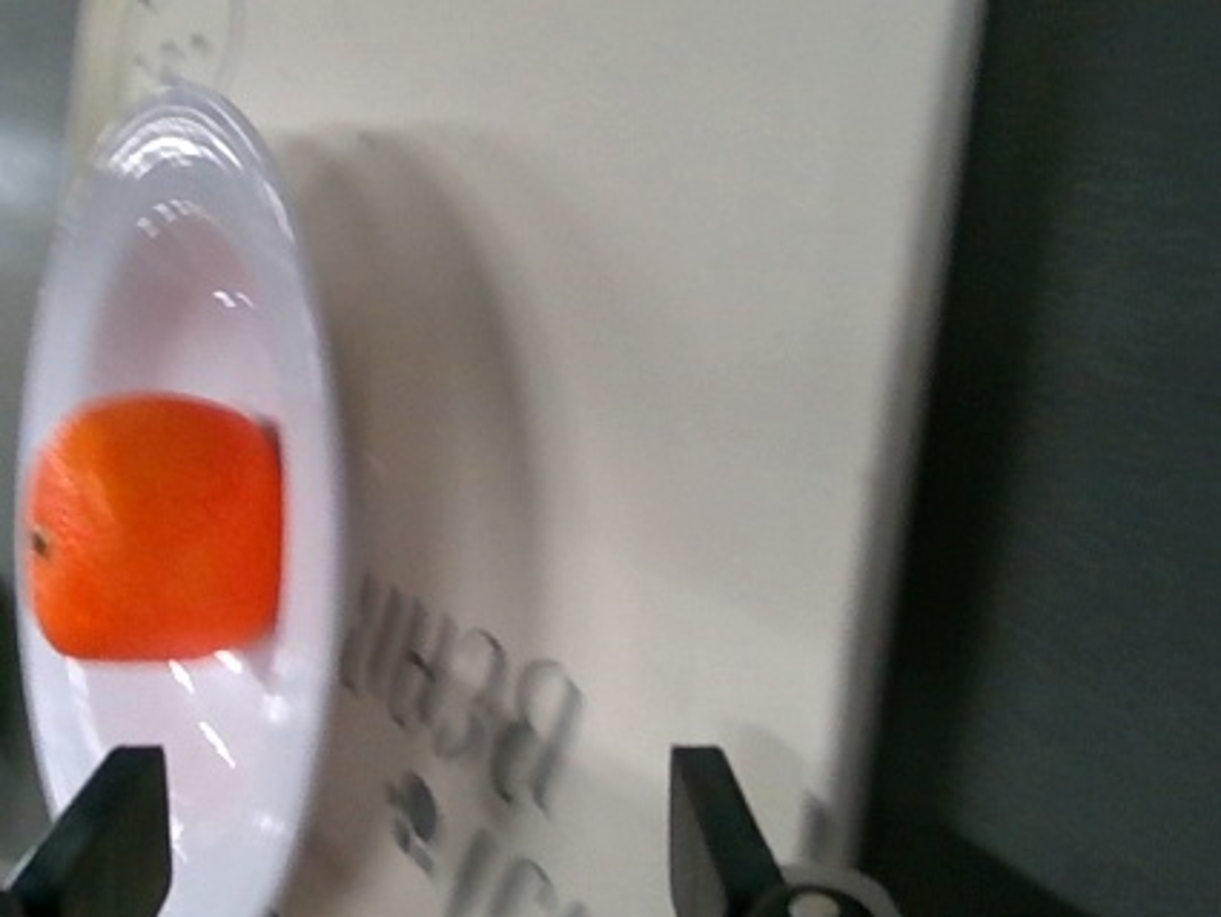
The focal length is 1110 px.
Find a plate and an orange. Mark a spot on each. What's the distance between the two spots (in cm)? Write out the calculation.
Plate: pixel (176, 282), depth ≈ 31.1 cm
Orange: pixel (156, 488), depth ≈ 25.1 cm
Gap across the image ≈ 5.5 cm
Depth gap = 31.1 − 25.1 = 6.0 cm
Total distance = √(gap across the image² + depth gap²) = √(5.5² + 6.0²) = 8.1 cm
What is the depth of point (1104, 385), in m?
0.127
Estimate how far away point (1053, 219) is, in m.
0.133
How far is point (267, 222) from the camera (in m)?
0.228
